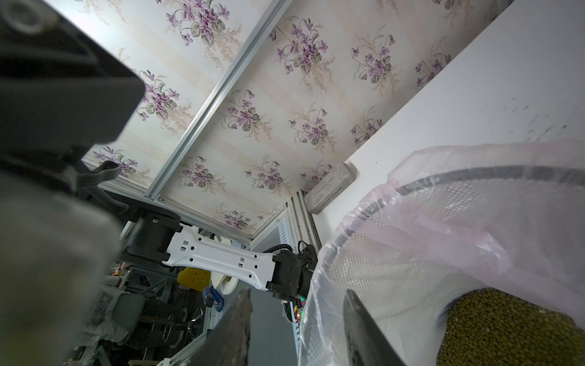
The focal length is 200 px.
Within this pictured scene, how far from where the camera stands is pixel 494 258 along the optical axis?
178mm

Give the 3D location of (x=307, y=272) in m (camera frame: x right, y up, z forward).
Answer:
(0.030, -0.192, 0.466)

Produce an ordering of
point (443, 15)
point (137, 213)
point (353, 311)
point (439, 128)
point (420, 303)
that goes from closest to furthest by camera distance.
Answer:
point (353, 311) → point (420, 303) → point (137, 213) → point (439, 128) → point (443, 15)

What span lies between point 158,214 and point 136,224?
3.2cm

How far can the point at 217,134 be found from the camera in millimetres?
585

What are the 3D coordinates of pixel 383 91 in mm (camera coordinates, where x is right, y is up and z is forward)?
(257, 241, 592)

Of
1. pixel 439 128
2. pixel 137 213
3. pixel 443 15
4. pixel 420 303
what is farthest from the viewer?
pixel 443 15

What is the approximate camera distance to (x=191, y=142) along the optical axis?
55.2cm

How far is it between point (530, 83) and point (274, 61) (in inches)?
19.89

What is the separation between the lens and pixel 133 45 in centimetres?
43.4

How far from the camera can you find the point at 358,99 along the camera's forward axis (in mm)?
593

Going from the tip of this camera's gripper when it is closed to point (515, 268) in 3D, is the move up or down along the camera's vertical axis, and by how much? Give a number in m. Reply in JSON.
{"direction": "down", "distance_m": 0.020}

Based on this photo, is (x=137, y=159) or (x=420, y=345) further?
(x=137, y=159)

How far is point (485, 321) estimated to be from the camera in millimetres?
267

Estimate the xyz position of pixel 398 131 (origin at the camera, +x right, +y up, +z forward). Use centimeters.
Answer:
(27.0, 12.0, 53.1)

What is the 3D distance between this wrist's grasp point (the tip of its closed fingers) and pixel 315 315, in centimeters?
9.9

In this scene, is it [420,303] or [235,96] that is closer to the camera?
[420,303]

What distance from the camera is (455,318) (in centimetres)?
29.4

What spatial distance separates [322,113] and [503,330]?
526 mm

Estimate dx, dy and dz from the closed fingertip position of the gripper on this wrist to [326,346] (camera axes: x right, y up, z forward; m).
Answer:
(0.025, -0.074, 0.071)

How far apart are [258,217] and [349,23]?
0.63 metres

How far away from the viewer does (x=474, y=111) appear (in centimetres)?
41.9

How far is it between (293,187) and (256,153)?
0.612 ft

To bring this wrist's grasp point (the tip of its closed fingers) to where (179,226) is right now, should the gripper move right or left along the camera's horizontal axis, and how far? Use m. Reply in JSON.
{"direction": "left", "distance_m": 0.202}

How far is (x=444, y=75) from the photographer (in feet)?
1.68

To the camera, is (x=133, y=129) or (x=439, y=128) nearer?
(x=439, y=128)

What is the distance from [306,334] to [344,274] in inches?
2.26
